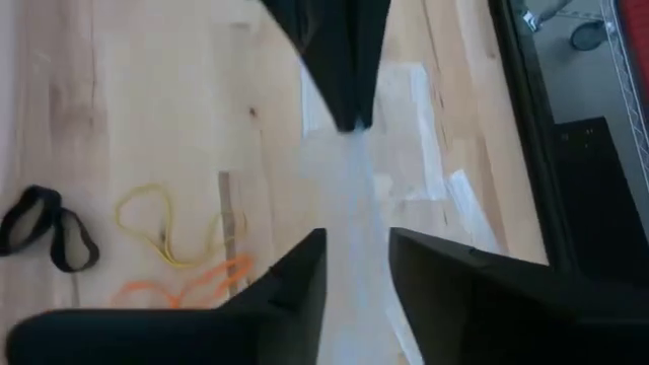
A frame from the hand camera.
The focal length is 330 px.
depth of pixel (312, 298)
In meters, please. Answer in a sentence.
The distance between the lens and pixel (312, 298) is 0.068 m.
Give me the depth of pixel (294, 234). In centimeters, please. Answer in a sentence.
Pixel (294, 234) lies at roughly 31.3 cm from the camera.
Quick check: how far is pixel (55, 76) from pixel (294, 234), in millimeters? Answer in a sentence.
Taking depth into account, pixel (55, 76) and pixel (294, 234) are 254 mm apart.
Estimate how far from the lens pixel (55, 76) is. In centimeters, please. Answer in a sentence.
The camera sees pixel (55, 76) at a depth of 28.5 cm.
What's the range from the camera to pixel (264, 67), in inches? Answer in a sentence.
Pixel (264, 67) sits 13.2 in from the camera.
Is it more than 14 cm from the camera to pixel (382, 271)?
yes
